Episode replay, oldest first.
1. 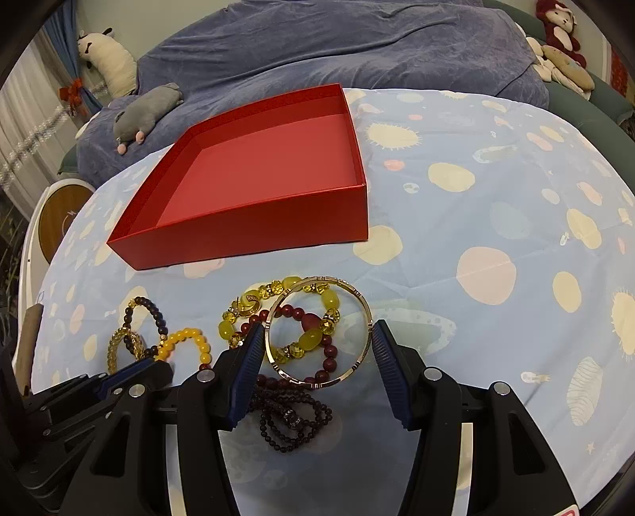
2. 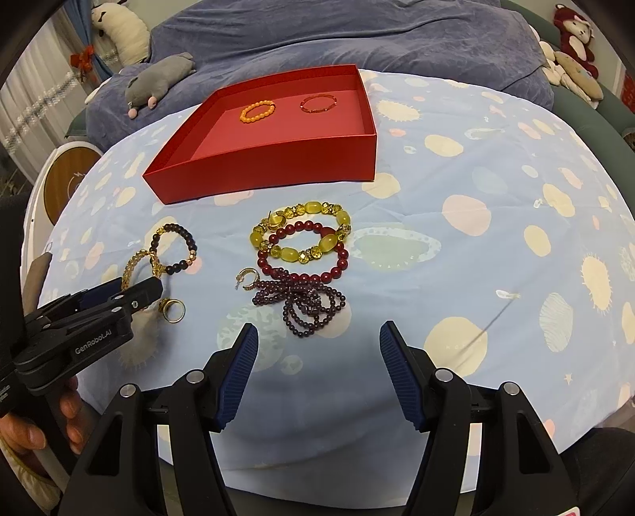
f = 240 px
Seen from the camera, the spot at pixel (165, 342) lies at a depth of 164 mm.
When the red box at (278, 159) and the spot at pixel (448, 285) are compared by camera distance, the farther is the red box at (278, 159).
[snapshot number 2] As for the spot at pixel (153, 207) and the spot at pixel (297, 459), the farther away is the spot at pixel (153, 207).
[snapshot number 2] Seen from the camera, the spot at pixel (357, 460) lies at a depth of 110 mm.
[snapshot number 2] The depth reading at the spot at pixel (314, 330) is 154 mm.
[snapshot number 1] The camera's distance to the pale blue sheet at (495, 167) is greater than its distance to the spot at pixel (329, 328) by 50 mm.
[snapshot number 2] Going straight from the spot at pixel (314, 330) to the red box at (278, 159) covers 140 mm.
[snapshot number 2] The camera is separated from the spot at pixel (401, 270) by 165 mm.
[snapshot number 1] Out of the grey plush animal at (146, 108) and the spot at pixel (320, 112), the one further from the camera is the grey plush animal at (146, 108).
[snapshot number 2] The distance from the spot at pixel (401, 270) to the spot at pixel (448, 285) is 36 mm.
